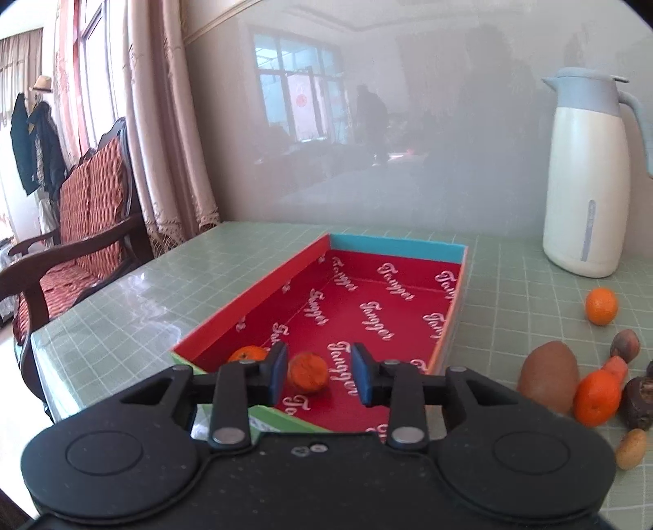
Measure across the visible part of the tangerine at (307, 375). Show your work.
Actual span ~ 3.3 cm
Edges: (302, 351), (312, 394)
Span in pixels = sqrt((312 - 302)**2 + (394 - 351)**2) = 44 px
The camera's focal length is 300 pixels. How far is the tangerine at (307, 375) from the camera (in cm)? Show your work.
Distance = focal length * actual span / span in pixels = 300 * 3.3 / 44 = 22.5 cm
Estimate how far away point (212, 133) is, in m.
0.675
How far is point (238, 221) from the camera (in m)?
0.689
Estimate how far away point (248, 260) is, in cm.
47.3
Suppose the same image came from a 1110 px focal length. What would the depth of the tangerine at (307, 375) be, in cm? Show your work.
Distance = focal length * actual span / span in pixels = 1110 * 3.3 / 44 = 83.2 cm
